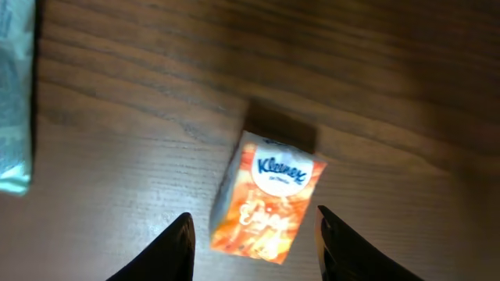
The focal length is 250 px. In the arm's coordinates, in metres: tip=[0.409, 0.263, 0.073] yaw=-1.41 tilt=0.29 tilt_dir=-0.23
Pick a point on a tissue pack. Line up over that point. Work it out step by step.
Tissue pack: pixel (268, 198)
Where the gripper would land: (237, 186)
Offset right in the image ≈ 0.017 m
Offset up in the image ≈ -0.007 m
Image right, in the arm's axes = (cos(yaw), sin(yaw)) = (cos(-1.41), sin(-1.41)) = (0.160, -0.987)
Image up, in the arm's axes = (-sin(yaw), cos(yaw)) = (0.987, 0.160)
Move = offset right · image right + offset up · image up = 0.017 · (0.160, -0.987) + (-0.007) · (0.987, 0.160) = (-0.004, -0.018) m
Target = tip + move = (0.409, 0.263) + (-0.004, -0.018) = (0.405, 0.245) m
Distance to move = √((-0.004)² + (-0.018)²) = 0.018 m
Lined up before the move (within 0.02 m)? 0.018 < 0.02, so yes
